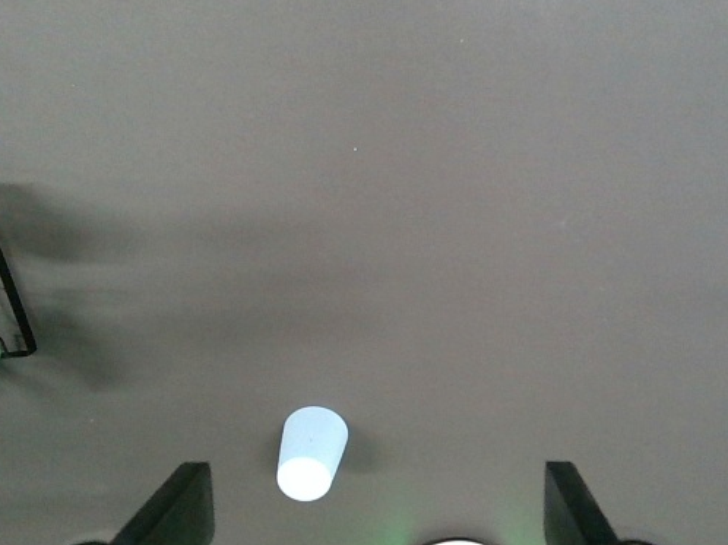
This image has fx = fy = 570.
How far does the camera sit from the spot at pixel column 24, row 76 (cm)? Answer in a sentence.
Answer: Looking through the camera, the spot at pixel column 24, row 76 is about 55.2 centimeters away.
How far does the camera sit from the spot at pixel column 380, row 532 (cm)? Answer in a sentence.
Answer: Measured from the camera, the spot at pixel column 380, row 532 is 73.1 centimeters away.
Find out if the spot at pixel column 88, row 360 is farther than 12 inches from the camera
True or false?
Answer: True.
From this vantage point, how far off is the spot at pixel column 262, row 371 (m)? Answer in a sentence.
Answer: The spot at pixel column 262, row 371 sits 0.653 meters from the camera.
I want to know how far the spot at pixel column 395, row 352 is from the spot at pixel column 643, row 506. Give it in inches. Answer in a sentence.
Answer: The vector from the spot at pixel column 395, row 352 to the spot at pixel column 643, row 506 has a length of 15.4 inches.
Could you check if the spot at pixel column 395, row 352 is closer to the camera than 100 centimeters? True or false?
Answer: True.
